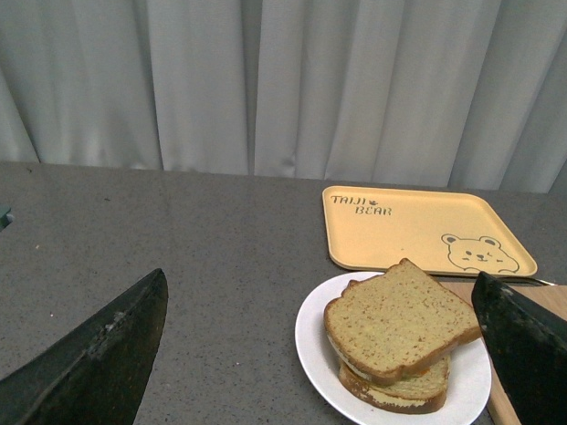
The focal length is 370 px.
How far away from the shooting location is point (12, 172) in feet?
2.35

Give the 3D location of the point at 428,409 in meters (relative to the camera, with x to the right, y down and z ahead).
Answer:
(0.133, 0.181, 0.328)

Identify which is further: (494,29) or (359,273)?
(494,29)

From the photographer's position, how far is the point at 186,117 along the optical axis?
2.248 feet

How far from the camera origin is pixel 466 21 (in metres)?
0.58

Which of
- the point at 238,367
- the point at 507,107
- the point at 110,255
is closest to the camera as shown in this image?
the point at 238,367

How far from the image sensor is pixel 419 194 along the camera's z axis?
709 mm

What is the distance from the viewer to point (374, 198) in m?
0.70

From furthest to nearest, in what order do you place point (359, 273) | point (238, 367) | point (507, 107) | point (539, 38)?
point (507, 107)
point (539, 38)
point (359, 273)
point (238, 367)

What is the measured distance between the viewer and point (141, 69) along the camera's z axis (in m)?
0.65

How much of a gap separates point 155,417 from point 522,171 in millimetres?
790

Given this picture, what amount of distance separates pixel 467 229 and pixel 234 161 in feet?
1.47

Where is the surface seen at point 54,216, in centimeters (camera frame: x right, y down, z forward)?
(-37.9, 0.7, 59.8)

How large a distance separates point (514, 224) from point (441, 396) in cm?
43.7

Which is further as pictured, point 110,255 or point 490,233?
point 490,233

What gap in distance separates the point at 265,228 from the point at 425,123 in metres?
0.36

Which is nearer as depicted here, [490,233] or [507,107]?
[490,233]

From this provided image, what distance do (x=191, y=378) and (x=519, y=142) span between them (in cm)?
72.5

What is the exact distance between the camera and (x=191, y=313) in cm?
43.8

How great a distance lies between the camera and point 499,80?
0.65 m

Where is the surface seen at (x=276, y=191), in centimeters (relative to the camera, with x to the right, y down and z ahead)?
(-1.4, -4.1, 70.5)

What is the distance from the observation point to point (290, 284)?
0.49 meters

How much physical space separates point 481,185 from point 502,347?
2.501ft
